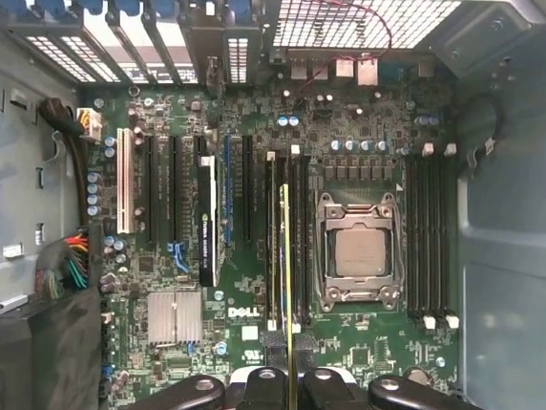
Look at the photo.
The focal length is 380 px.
The CPU socket near x=358, y=252 is at a depth of 32.6 cm.
The distance of the point at x=282, y=41 from the CPU socket near x=358, y=252 is about 18.1 cm.
From the viewpoint of this photo, the point at x=388, y=337 is 33.4 cm away.
As the crow flies, the point at x=409, y=389 to the point at x=106, y=239 is 26.8 cm.
The scene depth at the point at x=112, y=142 is 30.9 cm.
Seen from the camera, the point at x=106, y=239 lies at a depth of 30.8 cm.
